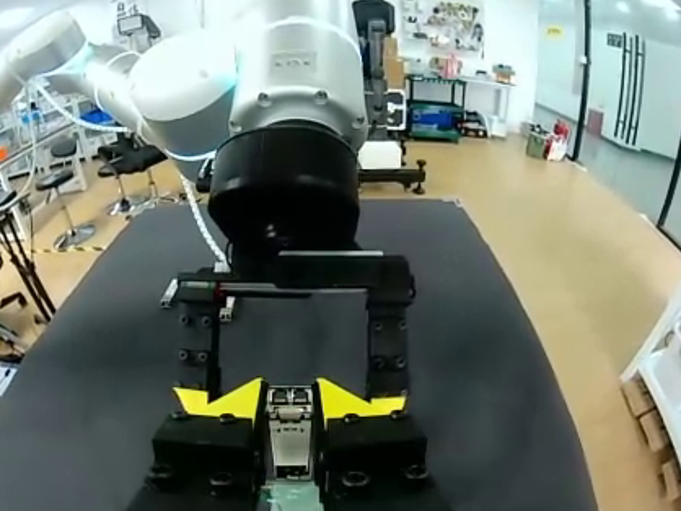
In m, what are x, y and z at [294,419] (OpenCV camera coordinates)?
(-0.015, 0.057, 0.109)

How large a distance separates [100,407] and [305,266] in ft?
1.013

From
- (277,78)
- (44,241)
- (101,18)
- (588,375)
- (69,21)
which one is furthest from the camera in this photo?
(101,18)

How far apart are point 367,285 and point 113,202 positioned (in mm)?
3198

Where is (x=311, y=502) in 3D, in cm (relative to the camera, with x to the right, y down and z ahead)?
(-1.0, 12.0, 13.5)

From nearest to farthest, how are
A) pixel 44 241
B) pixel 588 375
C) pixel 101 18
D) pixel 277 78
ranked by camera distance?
pixel 277 78
pixel 588 375
pixel 44 241
pixel 101 18

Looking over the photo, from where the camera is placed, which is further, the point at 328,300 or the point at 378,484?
the point at 328,300

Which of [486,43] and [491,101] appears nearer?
[486,43]

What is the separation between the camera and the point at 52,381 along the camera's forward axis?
29.4cm

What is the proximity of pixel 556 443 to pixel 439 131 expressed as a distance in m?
3.801

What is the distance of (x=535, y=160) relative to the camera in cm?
322.3

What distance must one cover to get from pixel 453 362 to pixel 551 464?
161 millimetres

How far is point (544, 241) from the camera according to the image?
1920mm

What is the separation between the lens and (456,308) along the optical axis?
16.46 inches

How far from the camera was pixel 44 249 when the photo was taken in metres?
1.970

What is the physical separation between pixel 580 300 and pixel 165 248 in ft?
6.071

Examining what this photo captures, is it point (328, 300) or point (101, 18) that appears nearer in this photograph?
point (328, 300)

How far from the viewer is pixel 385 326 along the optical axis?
0.170m

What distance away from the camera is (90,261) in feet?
5.994

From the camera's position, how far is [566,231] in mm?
2028

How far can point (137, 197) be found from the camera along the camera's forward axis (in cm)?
256.7

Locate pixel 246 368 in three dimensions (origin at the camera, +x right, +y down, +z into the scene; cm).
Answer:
(-9.9, 12.2, 34.6)

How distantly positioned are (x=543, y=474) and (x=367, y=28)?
86.31 inches
